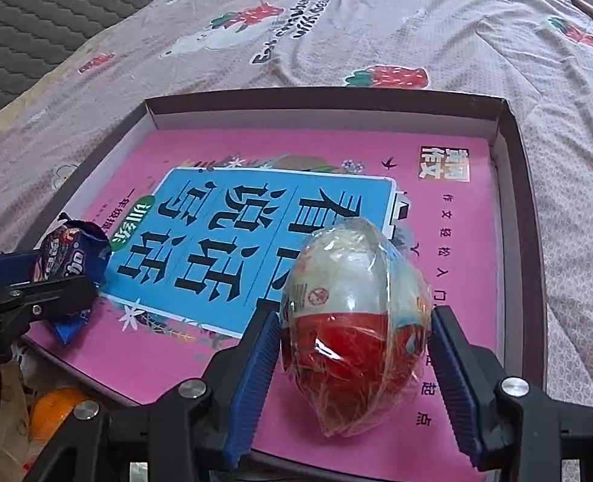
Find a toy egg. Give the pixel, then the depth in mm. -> (356, 329), 100 millimeters
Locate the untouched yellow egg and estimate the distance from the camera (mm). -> untouched yellow egg not visible
